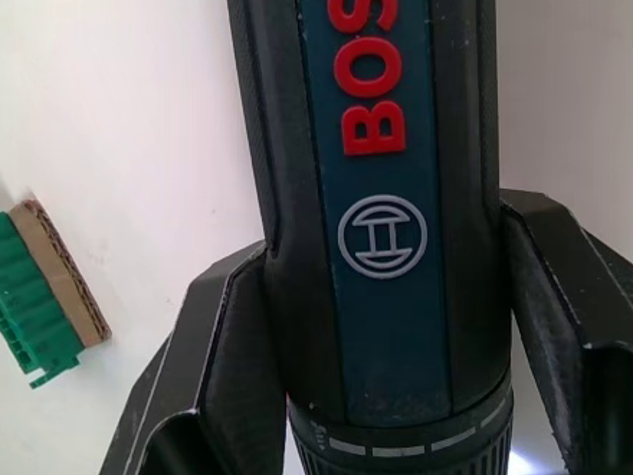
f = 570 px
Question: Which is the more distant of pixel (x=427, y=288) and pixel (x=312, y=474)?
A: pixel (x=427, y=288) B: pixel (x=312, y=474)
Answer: B

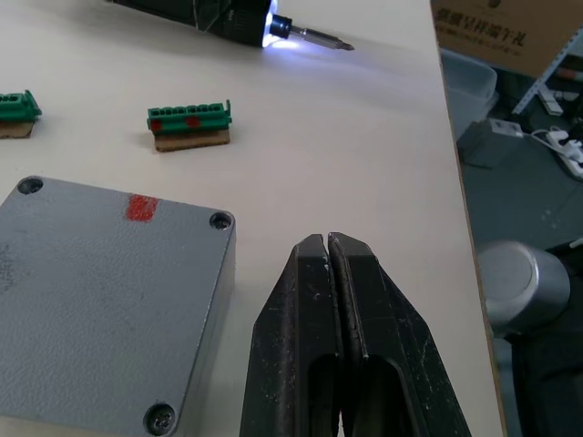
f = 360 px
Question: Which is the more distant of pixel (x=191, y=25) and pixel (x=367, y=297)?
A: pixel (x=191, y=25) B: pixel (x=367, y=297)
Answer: A

